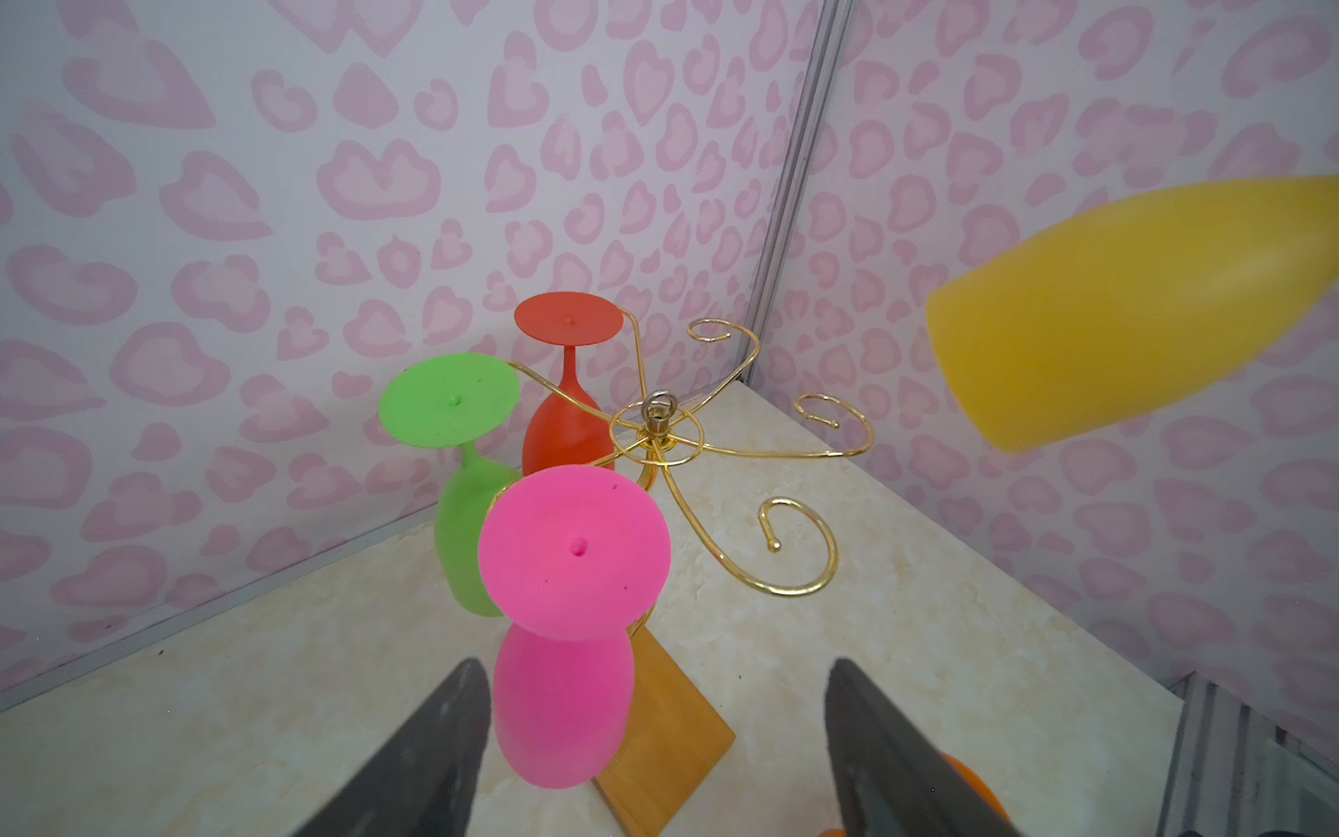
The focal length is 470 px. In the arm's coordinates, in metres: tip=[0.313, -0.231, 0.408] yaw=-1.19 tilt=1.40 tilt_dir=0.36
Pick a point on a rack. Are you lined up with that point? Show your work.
Rack: at (656, 427)
Where the gripper would land if lowered straight down: below the picture
Error right in the picture: about 0.015 m
Error up in the picture: about 0.174 m
Picture right, in the arm's axes = (cos(yaw), sin(yaw)) = (cos(-1.19), sin(-1.19)) = (0.372, -0.928)
Picture up, in the arm's axes = (-sin(yaw), cos(yaw)) = (0.928, 0.372)
Move = error right * picture right + error up * picture up = 0.015 * (0.372, -0.928) + 0.174 * (0.928, 0.372) = (0.167, 0.051) m
Target = tip + move = (0.313, -0.231) + (0.167, 0.051) = (0.480, -0.180) m
Length of the move = sqrt(0.167^2 + 0.051^2) = 0.175 m
Lined up (within 0.02 m)? 0.175 >= 0.02, so no
